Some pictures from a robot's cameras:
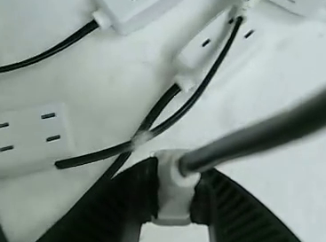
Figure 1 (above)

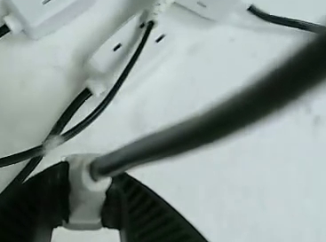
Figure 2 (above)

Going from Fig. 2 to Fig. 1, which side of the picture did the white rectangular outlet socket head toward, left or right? right
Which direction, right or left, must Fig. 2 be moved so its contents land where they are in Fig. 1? right
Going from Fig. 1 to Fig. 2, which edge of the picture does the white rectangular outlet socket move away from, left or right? right
